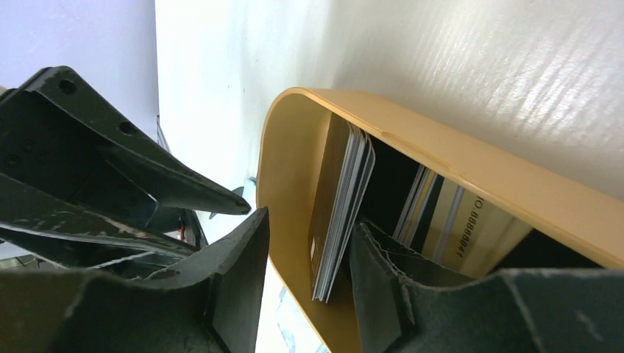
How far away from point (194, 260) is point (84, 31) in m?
0.732

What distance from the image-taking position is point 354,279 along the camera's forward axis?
0.361 feet

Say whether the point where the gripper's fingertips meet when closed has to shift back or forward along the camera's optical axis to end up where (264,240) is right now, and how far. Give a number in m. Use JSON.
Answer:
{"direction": "back", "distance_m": 0.033}

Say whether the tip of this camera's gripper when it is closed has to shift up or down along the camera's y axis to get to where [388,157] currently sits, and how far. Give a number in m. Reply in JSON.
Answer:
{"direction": "up", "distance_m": 0.025}

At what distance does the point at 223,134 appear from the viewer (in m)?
0.364

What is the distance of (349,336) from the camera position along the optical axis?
139 mm

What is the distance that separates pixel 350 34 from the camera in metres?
0.166

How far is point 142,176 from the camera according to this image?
0.188 metres

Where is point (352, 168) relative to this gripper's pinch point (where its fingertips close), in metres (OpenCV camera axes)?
(0.018, -0.020, -0.026)

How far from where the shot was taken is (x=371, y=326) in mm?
81

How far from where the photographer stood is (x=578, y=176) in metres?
0.092

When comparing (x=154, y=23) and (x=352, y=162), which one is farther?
(x=154, y=23)

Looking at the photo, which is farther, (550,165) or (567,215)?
(550,165)

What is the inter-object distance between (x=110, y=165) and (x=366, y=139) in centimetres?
16.1

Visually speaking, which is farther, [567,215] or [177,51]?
[177,51]

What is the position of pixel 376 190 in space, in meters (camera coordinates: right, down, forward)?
(0.029, 0.005, 0.141)

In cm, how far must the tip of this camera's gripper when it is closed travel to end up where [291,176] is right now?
3.9

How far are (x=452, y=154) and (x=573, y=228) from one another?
3.5cm

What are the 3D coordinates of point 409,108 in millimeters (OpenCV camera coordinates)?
(43, -30, 139)

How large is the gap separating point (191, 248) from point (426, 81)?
136mm

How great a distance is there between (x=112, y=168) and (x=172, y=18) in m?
0.417

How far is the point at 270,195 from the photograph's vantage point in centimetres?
18.4

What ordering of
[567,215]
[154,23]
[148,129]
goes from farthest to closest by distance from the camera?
[148,129] > [154,23] > [567,215]

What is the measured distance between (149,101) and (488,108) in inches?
31.18

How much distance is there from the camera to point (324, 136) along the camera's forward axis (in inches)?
6.98

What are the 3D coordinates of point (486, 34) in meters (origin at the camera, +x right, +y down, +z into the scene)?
(0.061, -0.049, 0.108)

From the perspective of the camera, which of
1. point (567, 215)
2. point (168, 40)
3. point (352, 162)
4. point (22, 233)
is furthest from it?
point (168, 40)
